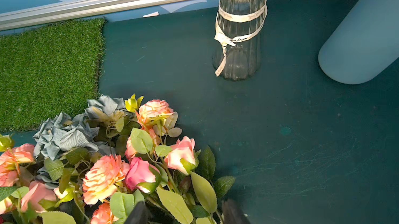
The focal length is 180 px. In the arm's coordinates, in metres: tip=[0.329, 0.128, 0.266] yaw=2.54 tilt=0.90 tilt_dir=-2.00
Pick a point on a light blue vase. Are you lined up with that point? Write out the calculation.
Light blue vase: pixel (374, 33)
Spot straight below the gripper: (213, 204)
Gap right in the image ~ 0.236 m
Gap up in the image ~ 0.200 m
Image right, in the arm's axes = (cos(yaw), sin(yaw)) = (cos(2.54), sin(2.54)) = (-0.824, 0.566)
Image up, in the arm's axes = (-sin(yaw), cos(yaw)) = (-0.566, -0.824)
Move = gap right * image right + gap up * image up = 0.236 * (-0.824, 0.566) + 0.200 * (-0.566, -0.824) = (-0.308, -0.031) m
New position = tip + move = (0.329, 0.128) + (-0.308, -0.031) = (0.021, 0.097) m
Length of the move = sqrt((-0.308)**2 + (-0.031)**2) = 0.310 m
Lined up (within 0.02 m)? 0.310 >= 0.02, so no
